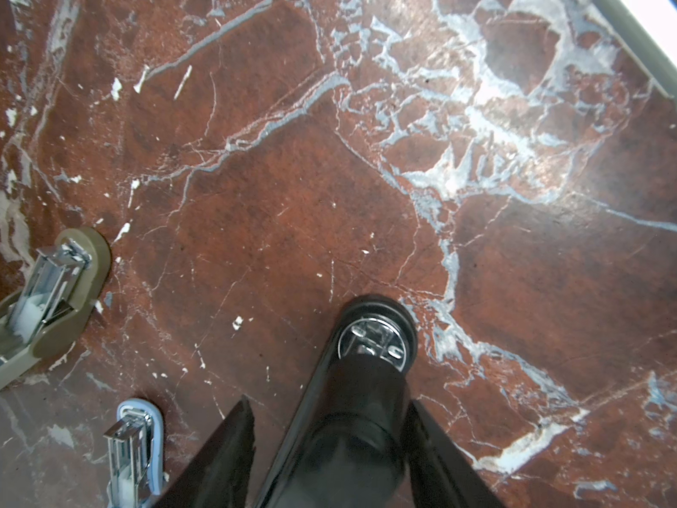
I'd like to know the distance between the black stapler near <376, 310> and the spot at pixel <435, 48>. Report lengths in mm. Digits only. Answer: 96
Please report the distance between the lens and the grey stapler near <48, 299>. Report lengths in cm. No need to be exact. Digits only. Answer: 14
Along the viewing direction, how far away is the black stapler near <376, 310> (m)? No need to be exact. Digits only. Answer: 0.12
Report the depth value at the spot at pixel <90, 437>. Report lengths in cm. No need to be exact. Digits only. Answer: 18
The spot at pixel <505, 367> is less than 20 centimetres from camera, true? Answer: Yep.
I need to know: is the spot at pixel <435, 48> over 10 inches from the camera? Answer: Nope.
